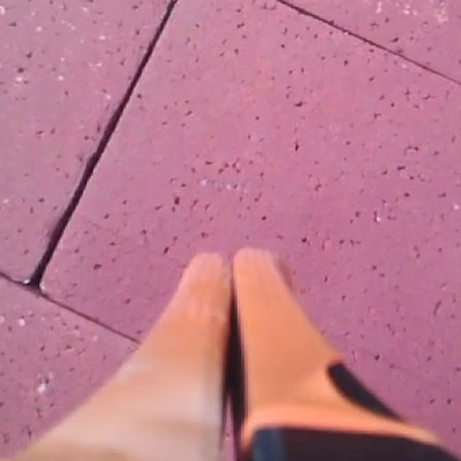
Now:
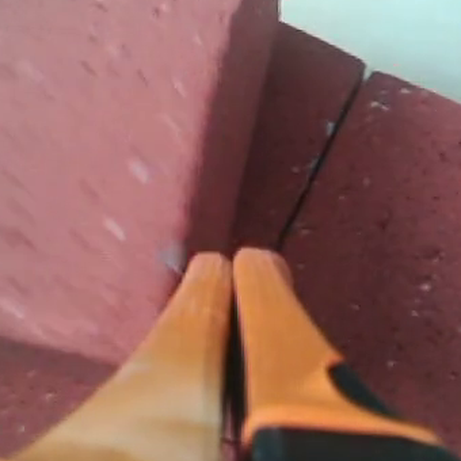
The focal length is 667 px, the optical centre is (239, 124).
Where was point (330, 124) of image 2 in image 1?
out of view
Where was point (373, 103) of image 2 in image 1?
out of view
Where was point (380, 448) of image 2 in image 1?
on the gripper
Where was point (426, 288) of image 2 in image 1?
out of view
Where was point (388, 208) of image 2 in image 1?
out of view
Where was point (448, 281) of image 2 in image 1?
out of view
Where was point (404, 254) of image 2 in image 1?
out of view
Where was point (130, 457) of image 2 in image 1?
on the gripper
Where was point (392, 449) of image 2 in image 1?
on the gripper
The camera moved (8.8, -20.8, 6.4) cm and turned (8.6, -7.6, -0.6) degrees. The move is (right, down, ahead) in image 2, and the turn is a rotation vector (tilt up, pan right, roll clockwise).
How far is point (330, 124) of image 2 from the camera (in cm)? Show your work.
Match in image 1: out of view, so can't triangulate
Estimated depth ≈ 20.4 cm
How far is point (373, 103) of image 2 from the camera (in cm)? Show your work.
Match in image 1: out of view, so can't triangulate
Estimated depth ≈ 20.4 cm
